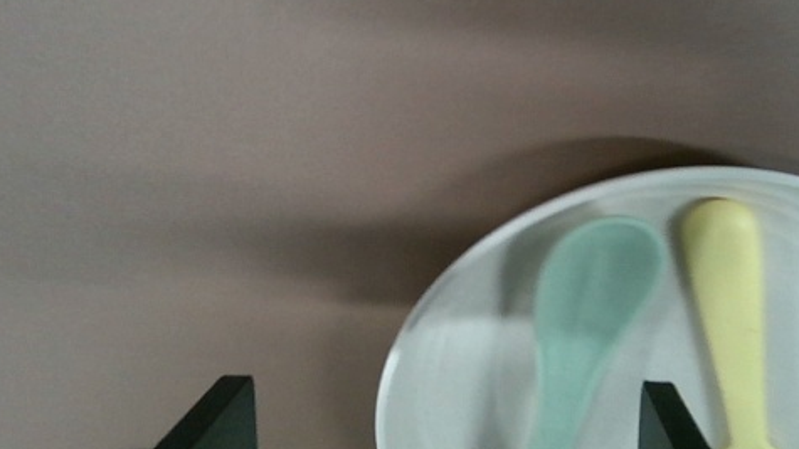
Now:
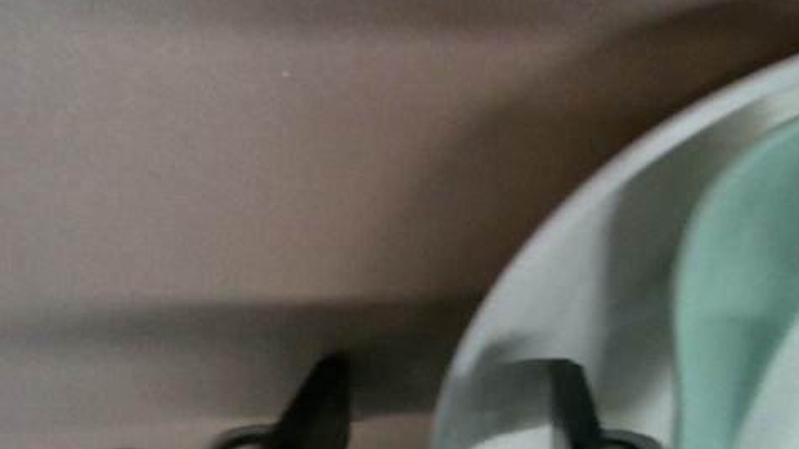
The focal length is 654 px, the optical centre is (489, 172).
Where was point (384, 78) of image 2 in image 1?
[367, 170]
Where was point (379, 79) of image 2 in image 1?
[364, 170]
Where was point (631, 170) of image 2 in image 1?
[506, 236]
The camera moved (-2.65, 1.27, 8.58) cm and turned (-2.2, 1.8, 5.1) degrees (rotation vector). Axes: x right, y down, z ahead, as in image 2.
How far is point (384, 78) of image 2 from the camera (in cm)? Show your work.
Match in image 1: (367, 170)
Lens distortion: small
With the camera's turn undone = (367, 170) rotated by (2.2, -1.8, -5.1) degrees = (345, 157)
Disparity in y = 157 - 78 = 79 px
Pixels from centre = 157 - 172 = -15 px
Depth = (focal length * move down - pixels from centre * move ahead) / disparity = (654 * 1.27 - (-15) * 8.58) / 79 = (830.58 - (-128.7)) / 79 = 959.28 / 79 = 12.1 cm
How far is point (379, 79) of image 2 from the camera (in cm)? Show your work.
Match in image 1: (364, 170)
Lens distortion: small
With the camera's turn undone = (364, 170) rotated by (2.2, -1.8, -5.1) degrees = (342, 157)
Disparity in y = 157 - 79 = 78 px
Pixels from centre = 157 - 172 = -15 px
Depth = (focal length * move down - pixels from centre * move ahead) / disparity = (654 * 1.27 - (-15) * 8.58) / 78 = (830.58 - (-128.7)) / 78 = 959.28 / 78 = 12.3 cm
